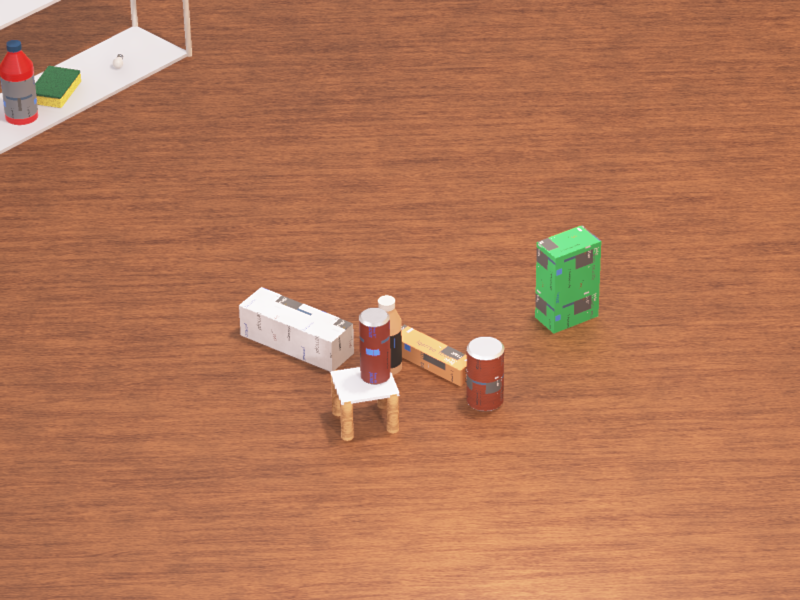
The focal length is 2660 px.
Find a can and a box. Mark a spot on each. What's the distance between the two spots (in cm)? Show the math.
Can: pixel (374, 346), depth ≈ 458.1 cm
Box: pixel (567, 279), depth ≈ 484.2 cm
Offset in the image plane ≈ 36.8 cm
Depth offset = 484.2 - 458.1 = 26.1 cm
Straight-line distance = √(offset in the image plane² + depth offset²) = √(36.8² + 26.1²) = 45.1 cm
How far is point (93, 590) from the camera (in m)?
4.342
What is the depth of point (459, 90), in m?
5.596
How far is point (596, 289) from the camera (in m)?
4.898
